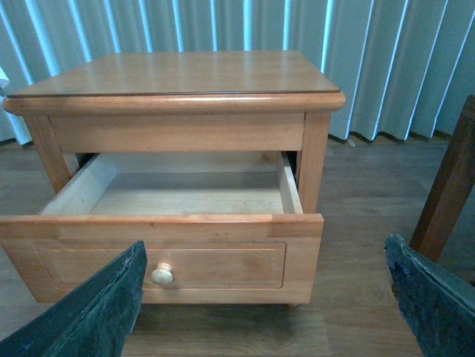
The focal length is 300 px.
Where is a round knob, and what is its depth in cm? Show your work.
Position in the image: (162, 277)
Opposite edges: (162, 262), (162, 285)
Size in pixels = 285 - 262 = 23 px
Actual size ≈ 2.5 cm
Distance = focal length · actual size / size in pixels = 300 · 2.5 / 23 = 32.6 cm
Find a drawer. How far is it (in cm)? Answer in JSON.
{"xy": [215, 216], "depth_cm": 32.4}
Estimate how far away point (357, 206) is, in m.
0.99
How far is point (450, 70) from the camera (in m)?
1.28
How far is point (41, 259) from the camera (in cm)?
34.7
